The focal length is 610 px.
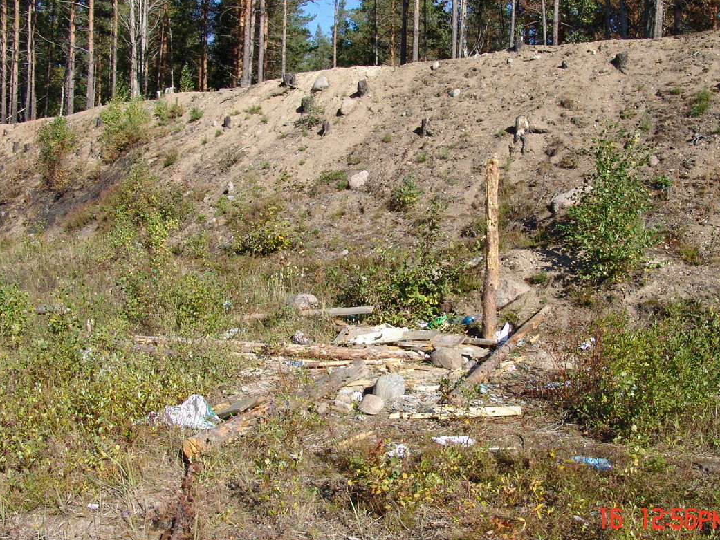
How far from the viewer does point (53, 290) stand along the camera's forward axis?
33.7 feet

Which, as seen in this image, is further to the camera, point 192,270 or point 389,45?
point 389,45

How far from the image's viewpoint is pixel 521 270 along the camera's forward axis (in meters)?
9.50

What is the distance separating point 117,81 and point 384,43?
47.4 ft

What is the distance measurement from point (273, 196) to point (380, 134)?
3131mm

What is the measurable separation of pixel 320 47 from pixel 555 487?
39823mm

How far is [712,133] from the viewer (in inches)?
441

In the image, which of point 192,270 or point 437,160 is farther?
point 437,160

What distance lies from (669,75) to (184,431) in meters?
12.8

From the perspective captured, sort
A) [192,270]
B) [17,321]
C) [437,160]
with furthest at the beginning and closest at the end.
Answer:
[437,160] → [192,270] → [17,321]

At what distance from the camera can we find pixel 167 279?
893cm

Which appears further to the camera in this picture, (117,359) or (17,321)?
(17,321)

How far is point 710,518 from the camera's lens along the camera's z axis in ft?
12.3

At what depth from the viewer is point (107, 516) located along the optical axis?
14.2ft

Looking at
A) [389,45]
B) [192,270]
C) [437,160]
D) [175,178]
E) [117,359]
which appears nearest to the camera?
[117,359]

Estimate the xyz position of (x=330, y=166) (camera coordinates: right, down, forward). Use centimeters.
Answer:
(-72, -252, 1492)

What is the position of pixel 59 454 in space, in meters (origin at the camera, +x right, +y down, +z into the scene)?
(-2.25, 1.38, 4.79)

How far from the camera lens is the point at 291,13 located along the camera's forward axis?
31200 millimetres

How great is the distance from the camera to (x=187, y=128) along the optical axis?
19269 mm

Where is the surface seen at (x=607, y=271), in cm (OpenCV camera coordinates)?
(352, 2, 856)

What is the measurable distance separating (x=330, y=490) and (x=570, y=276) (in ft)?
19.0

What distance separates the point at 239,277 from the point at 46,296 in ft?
9.93

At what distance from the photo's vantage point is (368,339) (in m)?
8.02
